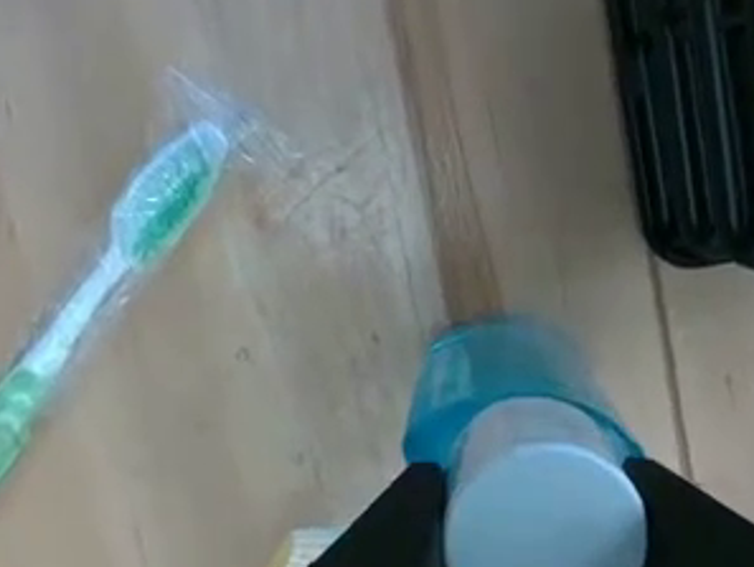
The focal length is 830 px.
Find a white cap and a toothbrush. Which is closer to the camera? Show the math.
White cap: at (549, 514), depth ≈ 8.9 cm
Toothbrush: at (163, 197), depth ≈ 16.1 cm
Compare the depths: 8.9 < 16.1
Closer to the camera: white cap
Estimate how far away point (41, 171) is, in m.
0.174
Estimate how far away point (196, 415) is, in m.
0.183
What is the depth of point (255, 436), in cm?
18.4
